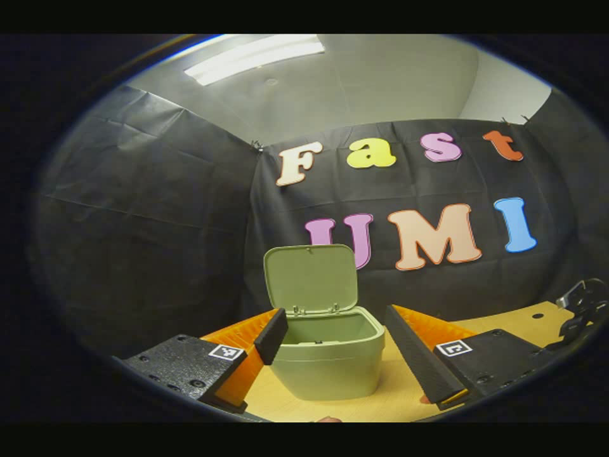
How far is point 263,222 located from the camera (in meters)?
1.07

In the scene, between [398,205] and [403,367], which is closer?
[403,367]

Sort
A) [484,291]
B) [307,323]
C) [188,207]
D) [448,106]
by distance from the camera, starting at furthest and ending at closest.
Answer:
1. [448,106]
2. [188,207]
3. [484,291]
4. [307,323]

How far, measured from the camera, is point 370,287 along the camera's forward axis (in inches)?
31.26

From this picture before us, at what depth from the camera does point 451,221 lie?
0.64 m

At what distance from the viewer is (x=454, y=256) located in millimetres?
616

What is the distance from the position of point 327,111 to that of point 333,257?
226.3 cm

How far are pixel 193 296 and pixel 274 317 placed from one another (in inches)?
32.13

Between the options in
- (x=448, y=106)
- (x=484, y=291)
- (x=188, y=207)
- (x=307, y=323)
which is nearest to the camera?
(x=307, y=323)

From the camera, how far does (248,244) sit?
1.08m

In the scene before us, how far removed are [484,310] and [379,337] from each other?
734 millimetres

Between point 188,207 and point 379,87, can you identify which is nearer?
point 188,207

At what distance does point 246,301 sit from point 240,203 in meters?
0.61

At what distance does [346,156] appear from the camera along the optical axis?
0.97 metres

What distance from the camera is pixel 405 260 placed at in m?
0.72

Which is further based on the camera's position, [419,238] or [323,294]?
[419,238]

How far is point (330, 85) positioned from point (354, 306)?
7.577 feet

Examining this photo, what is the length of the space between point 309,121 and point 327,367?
8.417 ft

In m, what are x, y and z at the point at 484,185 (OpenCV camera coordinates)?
(0.770, -0.222, 0.584)

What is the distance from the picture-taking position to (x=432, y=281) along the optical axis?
0.66 meters

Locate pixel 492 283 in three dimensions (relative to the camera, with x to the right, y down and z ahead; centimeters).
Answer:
(75.0, 25.9, 51.0)

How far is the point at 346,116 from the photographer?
2.01 m

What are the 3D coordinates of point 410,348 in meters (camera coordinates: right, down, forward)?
(0.055, 0.076, 0.080)
